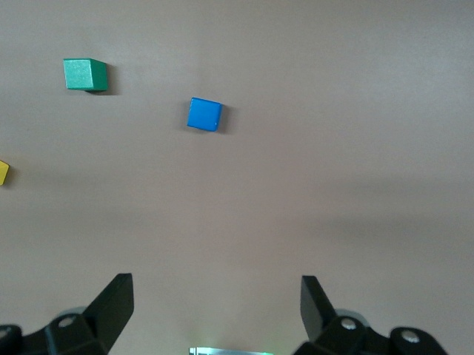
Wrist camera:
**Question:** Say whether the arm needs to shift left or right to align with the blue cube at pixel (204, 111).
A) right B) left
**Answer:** B)

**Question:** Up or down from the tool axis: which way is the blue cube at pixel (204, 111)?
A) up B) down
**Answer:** A)

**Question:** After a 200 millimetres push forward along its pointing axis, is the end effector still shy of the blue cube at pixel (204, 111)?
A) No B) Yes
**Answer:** B)

